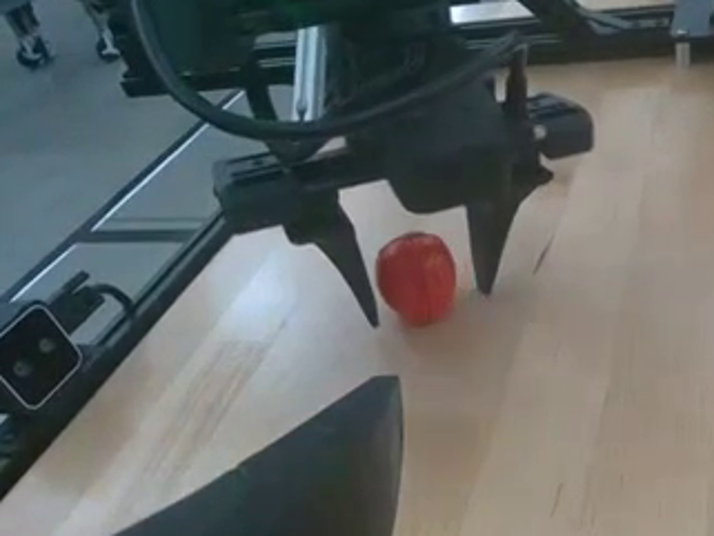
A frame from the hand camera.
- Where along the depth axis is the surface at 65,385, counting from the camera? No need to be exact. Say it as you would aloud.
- Forty-two centimetres
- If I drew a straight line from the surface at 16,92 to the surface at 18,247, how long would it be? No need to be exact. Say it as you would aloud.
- One hundred ninety-three centimetres
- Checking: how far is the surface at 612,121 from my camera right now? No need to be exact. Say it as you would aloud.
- Fifty-three centimetres
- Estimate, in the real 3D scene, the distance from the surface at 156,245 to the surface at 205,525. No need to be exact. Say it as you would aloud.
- Two hundred forty-six centimetres
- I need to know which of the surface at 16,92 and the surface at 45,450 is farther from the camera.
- The surface at 16,92
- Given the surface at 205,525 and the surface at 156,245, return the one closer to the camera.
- The surface at 205,525
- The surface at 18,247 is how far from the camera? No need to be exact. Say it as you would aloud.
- Two hundred sixty-nine centimetres
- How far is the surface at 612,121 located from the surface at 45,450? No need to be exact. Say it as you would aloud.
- Forty-two centimetres
